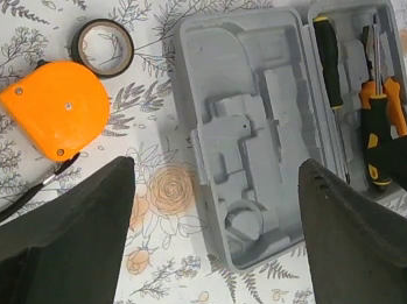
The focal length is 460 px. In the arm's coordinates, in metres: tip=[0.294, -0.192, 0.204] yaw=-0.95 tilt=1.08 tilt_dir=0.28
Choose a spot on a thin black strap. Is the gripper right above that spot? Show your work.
Thin black strap: pixel (13, 205)
Where the gripper would land: (75, 158)
Offset right in the picture ≈ -0.035 m
Offset up in the picture ≈ -0.029 m
Picture right, in the arm's axes = (cos(yaw), sin(yaw)) = (cos(-0.95), sin(-0.95)) = (0.582, -0.813)
Picture up, in the arm's axes = (-sin(yaw), cos(yaw)) = (0.813, 0.582)
Move = offset right × picture right + offset up × picture up = -0.035 × (0.582, -0.813) + (-0.029) × (0.813, 0.582) = (-0.044, 0.012) m
New position = tip + move = (0.294, -0.192) + (-0.044, 0.012) = (0.250, -0.180) m
Length of the move = √((-0.044)² + 0.012²) = 0.046 m
Lined up (within 0.02 m)? 0.046 ≥ 0.02, so no
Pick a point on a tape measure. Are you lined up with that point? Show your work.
Tape measure: pixel (57, 107)
Where the gripper would land: (75, 158)
Offset right in the picture ≈ -0.013 m
Offset up in the picture ≈ 0.033 m
Picture right, in the arm's axes = (cos(yaw), sin(yaw)) = (cos(-0.95), sin(-0.95)) = (0.582, -0.813)
Picture up, in the arm's axes = (-sin(yaw), cos(yaw)) = (0.813, 0.582)
Move = offset right × picture right + offset up × picture up = -0.013 × (0.582, -0.813) + 0.033 × (0.813, 0.582) = (0.019, 0.030) m
New position = tip + move = (0.294, -0.192) + (0.019, 0.030) = (0.313, -0.162) m
Length of the move = √(0.019² + 0.030²) = 0.036 m
Lined up (within 0.02 m)? 0.036 ≥ 0.02, so no
